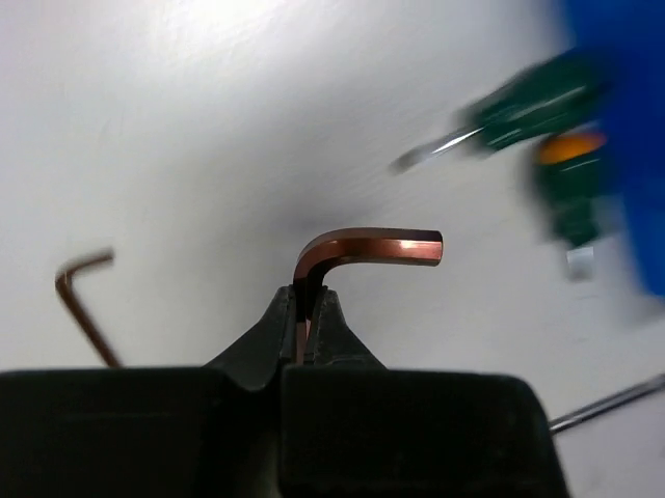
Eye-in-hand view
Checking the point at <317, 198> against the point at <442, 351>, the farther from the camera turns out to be the point at <442, 351>.
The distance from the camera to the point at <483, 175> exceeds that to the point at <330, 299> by 80mm.
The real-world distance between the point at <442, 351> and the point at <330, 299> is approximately 155mm.
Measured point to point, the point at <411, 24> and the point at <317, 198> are 88mm apart.
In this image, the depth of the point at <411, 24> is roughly 176mm.
